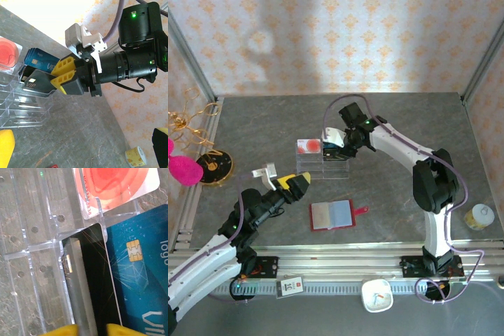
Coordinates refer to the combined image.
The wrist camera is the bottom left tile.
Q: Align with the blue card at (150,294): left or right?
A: right
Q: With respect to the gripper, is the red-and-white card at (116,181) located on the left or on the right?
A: right
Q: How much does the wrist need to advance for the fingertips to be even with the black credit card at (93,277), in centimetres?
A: around 2.4 centimetres
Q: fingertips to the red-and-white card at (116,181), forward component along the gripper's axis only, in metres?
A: around 0.043 metres
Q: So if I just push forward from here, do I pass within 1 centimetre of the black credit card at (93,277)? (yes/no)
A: no
